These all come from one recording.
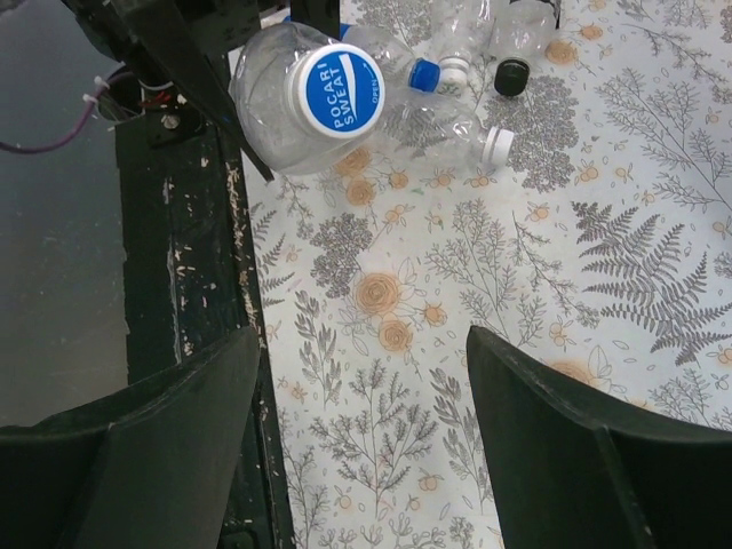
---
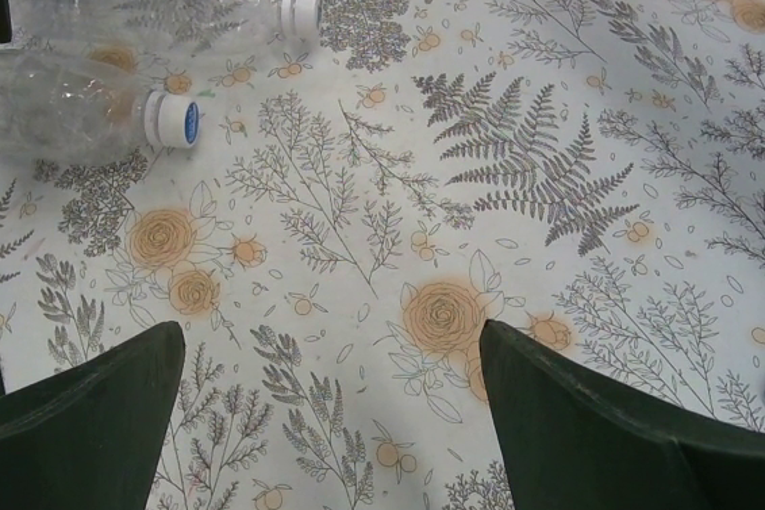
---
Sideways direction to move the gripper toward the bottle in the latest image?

left

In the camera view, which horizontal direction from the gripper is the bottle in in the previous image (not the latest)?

right

